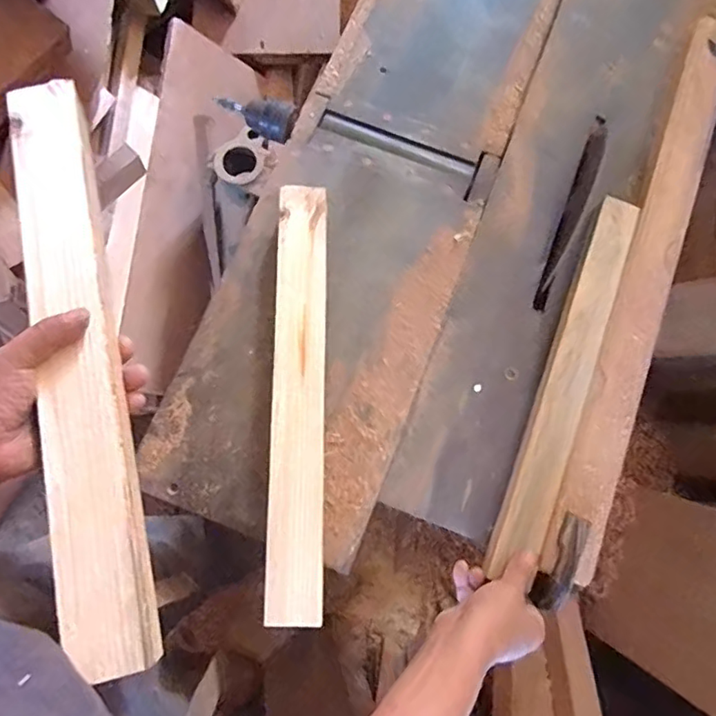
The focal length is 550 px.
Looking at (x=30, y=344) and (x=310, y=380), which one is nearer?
(x=30, y=344)

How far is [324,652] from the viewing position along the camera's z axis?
117.9 cm

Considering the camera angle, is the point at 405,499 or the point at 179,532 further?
the point at 179,532

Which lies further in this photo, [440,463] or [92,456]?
[440,463]

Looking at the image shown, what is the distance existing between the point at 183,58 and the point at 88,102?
280mm

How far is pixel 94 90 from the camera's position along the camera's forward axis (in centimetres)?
87.4

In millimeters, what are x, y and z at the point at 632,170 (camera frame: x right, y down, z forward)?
(341, -234, 689)

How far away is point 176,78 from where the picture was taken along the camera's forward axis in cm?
104.6

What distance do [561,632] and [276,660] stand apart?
1.925ft

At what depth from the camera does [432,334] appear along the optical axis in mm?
646

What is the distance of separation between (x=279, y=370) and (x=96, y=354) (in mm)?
209

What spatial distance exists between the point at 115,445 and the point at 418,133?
53.8 cm

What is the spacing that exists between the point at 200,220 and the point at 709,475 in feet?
3.54

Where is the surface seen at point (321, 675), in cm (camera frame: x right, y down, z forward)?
(-7.6, 66.4, 115.8)

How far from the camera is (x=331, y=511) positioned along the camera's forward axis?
1.955ft

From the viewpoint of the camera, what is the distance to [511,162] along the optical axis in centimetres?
70.1

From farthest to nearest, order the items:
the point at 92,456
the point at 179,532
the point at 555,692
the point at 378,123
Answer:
1. the point at 555,692
2. the point at 179,532
3. the point at 378,123
4. the point at 92,456

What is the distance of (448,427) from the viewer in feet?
2.04

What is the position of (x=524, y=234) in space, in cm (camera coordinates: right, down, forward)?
(20.3, -15.1, 67.6)

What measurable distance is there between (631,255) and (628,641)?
77.0 centimetres

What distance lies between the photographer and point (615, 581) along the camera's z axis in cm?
108.0

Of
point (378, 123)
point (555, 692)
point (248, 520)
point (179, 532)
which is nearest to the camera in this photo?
point (248, 520)

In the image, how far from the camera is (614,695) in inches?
41.75
